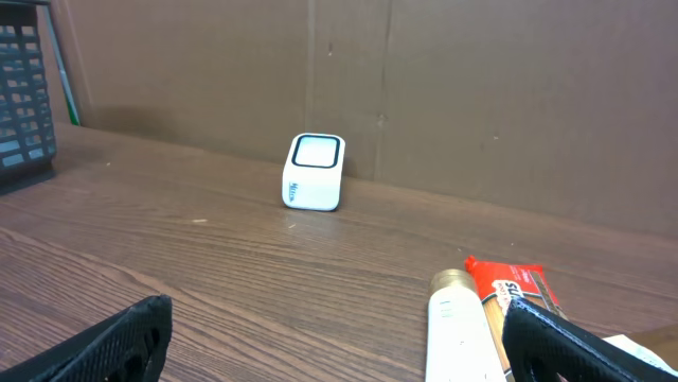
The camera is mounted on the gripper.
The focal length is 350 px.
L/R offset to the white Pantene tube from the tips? right 0.093 metres
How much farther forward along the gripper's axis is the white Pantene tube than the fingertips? approx. 0.108 metres
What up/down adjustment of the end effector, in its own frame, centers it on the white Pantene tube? down 0.149 metres
